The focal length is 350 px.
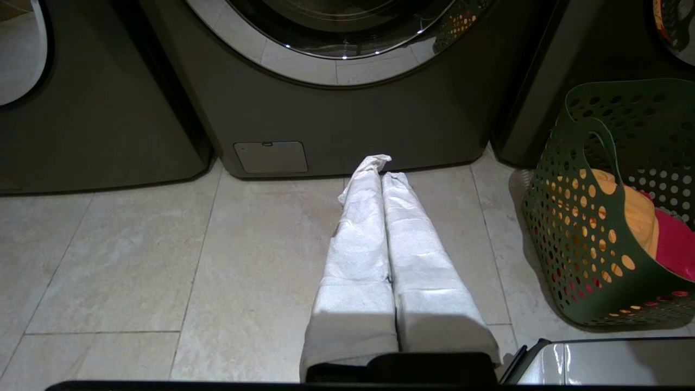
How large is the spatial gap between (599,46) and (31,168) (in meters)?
1.247

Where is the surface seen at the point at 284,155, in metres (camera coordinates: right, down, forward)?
(-0.148, -0.100, 0.834)

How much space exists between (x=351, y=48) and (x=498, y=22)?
0.255 meters

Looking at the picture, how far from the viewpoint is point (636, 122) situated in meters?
0.697

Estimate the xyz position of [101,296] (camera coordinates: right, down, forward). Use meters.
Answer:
(-0.536, 0.217, 0.762)

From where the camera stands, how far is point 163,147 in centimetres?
81.5

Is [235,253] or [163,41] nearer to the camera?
[163,41]

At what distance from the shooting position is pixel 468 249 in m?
0.788

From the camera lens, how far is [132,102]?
71.0 centimetres

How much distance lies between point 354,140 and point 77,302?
70.4cm

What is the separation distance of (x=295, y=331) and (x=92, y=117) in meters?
0.612

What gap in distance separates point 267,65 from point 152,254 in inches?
20.43

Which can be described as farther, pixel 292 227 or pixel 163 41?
pixel 292 227

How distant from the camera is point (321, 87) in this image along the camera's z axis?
2.194 ft

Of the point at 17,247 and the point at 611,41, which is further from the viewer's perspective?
the point at 17,247

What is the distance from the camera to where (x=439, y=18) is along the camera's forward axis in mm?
574

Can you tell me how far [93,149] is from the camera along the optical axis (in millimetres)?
799

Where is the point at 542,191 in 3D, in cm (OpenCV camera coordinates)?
(39.8, -1.2, 71.1)

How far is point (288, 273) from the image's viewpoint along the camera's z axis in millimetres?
776

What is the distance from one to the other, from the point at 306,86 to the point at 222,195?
39.4cm

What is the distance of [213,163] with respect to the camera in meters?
0.965
